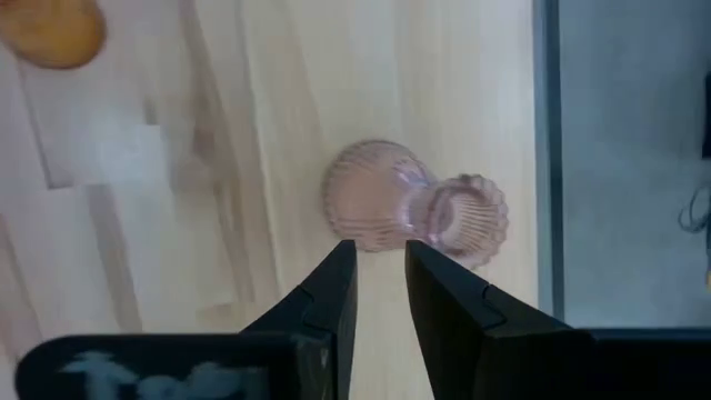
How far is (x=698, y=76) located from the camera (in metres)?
1.848

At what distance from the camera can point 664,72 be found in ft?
5.792

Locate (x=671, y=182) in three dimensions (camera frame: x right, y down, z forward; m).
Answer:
(1.667, -0.075, 1.873)

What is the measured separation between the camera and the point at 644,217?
6.018 feet

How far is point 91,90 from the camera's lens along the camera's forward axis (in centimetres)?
28.9

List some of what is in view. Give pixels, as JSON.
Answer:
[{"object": "pink glass candle stick holder", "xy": [413, 211]}]

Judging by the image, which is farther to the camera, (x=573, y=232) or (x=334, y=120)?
(x=573, y=232)

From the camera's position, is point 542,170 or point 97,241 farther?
point 542,170

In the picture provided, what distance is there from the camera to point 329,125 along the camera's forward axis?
0.690ft

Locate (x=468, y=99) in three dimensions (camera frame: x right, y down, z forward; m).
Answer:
(0.076, -0.065, 0.239)

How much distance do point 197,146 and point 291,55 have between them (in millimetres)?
164

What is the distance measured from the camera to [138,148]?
0.305 meters

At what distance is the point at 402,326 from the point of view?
24.0cm

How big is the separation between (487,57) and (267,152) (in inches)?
6.23

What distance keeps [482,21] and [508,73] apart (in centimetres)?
3.9

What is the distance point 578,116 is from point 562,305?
88.2 cm

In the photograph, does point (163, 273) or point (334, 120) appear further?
point (163, 273)

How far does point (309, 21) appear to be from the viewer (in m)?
0.200
